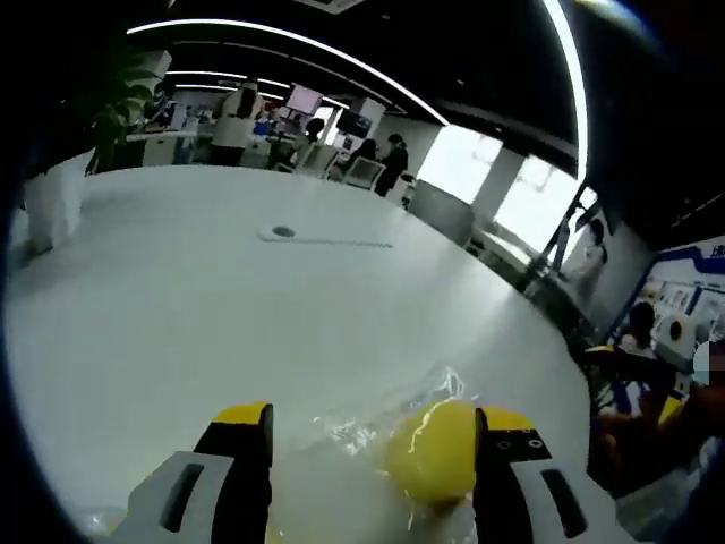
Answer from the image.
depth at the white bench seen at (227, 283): 22 cm
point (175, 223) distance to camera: 26 cm
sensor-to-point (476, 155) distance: 415 cm
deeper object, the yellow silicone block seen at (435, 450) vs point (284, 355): point (284, 355)
